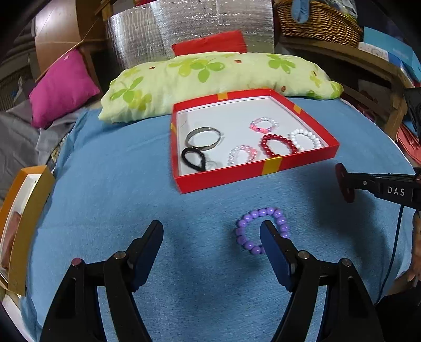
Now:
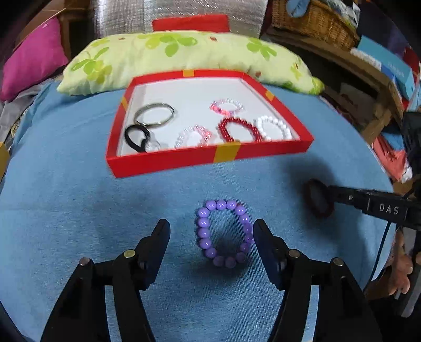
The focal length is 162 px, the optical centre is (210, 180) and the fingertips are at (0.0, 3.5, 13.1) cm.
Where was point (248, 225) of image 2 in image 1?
[285, 225]
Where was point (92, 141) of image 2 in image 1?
[148, 164]
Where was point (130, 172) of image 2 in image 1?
[194, 188]
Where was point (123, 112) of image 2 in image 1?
[175, 137]
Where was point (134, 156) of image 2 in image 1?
[198, 174]
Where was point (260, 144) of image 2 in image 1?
[296, 155]
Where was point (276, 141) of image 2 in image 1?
[309, 151]
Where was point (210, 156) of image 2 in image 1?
[259, 170]
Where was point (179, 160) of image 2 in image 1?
[234, 175]
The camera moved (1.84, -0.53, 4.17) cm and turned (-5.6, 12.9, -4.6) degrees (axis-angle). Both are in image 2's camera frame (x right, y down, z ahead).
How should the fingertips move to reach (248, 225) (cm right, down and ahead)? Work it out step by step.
In image 1: (285, 225)
Lens distortion: too large to triangulate
Depth by eye ≈ 14.1 cm
Right of the camera ≈ 3.5 cm
Down from the camera ≈ 4.1 cm
From the fingertips = (right, down, depth) − fingertips = (3.5, 4.1, 14.1) − (0.0, 3.5, 13.1) = (3.5, 0.6, 1.0) cm
Would closing now pinch that exact spot? maybe
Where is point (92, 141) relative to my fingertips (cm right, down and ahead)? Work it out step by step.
In image 1: (148, 164)
Lens distortion: too large to triangulate
Depth by eye ≈ 19.1 cm
Right of the camera ≈ -17.7 cm
Down from the camera ≈ -5.8 cm
From the fingertips = (right, down, depth) − fingertips = (-17.7, -5.8, 19.1) − (0.0, 3.5, 13.1) = (-17.7, -9.3, 6.0) cm
Would closing now pinch that exact spot? no
